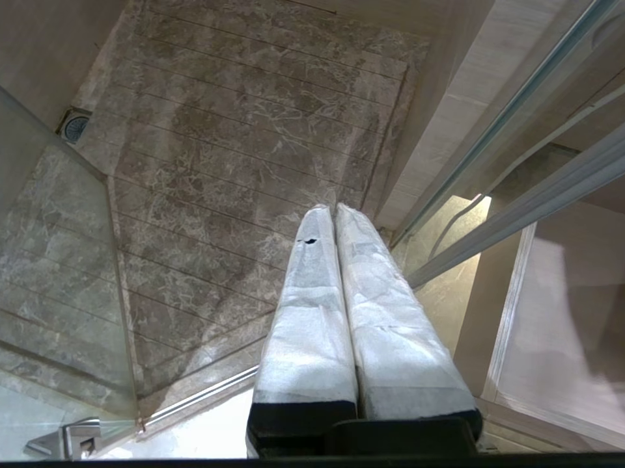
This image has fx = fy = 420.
- Are the camera and the spot at pixel (222, 266) separated by more than 1100 millimetres?
- nope
- Would you say the spot at pixel (189, 411) lies more than 400 millimetres from where the camera is?
- yep
- What's the depth to the marble shower floor at pixel (243, 129)?
- approximately 986 millimetres
- What's the distance between the spot at pixel (183, 432) and the marble shower floor at pixel (243, 129)?
- approximately 665 millimetres
- If I'm looking through this camera, how far away is the spot at pixel (157, 379)?
- approximately 806 millimetres
- Straight-line distance, the spot at pixel (109, 186) to the spot at pixel (560, 286)?
- approximately 900 millimetres
- Q: distance between the spot at pixel (318, 167) and the spot at pixel (189, 411)?
- approximately 580 millimetres
